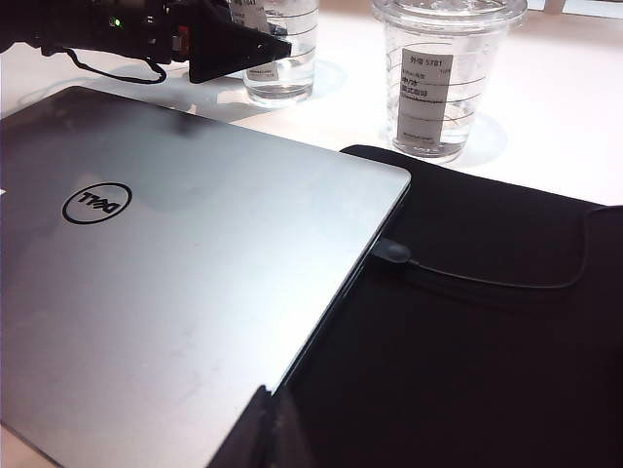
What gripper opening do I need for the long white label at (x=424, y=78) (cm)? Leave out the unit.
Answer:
3.0
